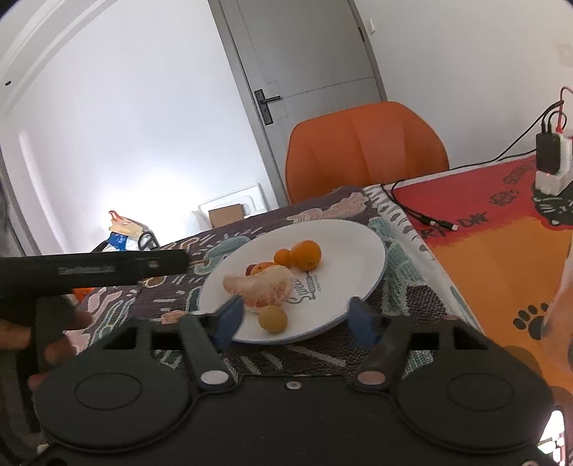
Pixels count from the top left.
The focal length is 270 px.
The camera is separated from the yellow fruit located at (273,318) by 9.4 in.
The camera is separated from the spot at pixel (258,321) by 9.7 in.
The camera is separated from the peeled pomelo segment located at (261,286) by 10.3 in.
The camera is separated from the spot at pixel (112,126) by 60.5 in.
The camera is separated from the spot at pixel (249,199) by 70.0 in.
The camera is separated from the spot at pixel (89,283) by 4.6 in.
